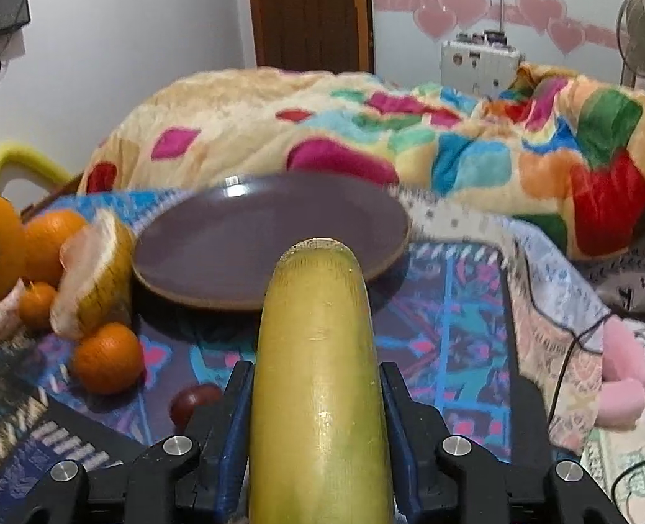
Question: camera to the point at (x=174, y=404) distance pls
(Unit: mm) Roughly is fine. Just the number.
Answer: 146

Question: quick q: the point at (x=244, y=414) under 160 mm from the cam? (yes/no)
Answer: yes

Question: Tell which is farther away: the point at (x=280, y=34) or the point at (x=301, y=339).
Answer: point at (x=280, y=34)

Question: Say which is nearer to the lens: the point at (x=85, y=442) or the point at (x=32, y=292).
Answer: point at (x=85, y=442)

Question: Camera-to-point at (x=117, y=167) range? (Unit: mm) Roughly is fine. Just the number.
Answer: 695

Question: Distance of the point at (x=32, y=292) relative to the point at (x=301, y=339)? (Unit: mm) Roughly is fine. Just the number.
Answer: 212

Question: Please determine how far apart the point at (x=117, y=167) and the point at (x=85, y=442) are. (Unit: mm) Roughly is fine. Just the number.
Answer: 697

